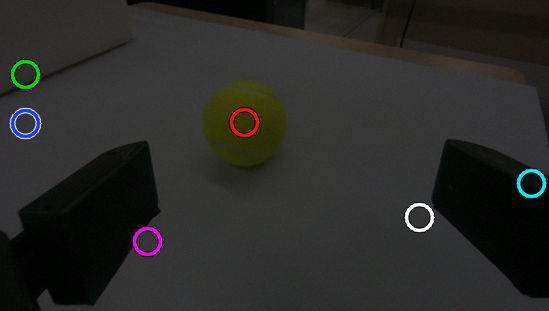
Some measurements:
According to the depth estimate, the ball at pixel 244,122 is 0.196 m from the camera.
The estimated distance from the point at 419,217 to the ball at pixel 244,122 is 0.140 m.
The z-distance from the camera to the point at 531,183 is 0.063 m.
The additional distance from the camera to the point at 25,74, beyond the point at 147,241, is 0.145 m.
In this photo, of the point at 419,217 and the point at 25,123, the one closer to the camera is the point at 419,217.
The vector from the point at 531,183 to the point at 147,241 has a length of 0.194 m.
